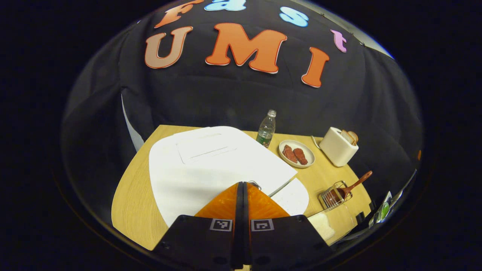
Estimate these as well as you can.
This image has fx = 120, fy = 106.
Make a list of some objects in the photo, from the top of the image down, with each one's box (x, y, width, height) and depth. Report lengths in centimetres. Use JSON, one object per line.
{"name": "orange letter", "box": [301, 47, 28, 41], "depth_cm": 49.7}
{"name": "clear plastic bottle", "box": [256, 110, 20, 38], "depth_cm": 41.3}
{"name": "white box", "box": [319, 127, 39, 40], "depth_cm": 45.2}
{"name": "white plate", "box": [278, 140, 37, 28], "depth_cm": 51.5}

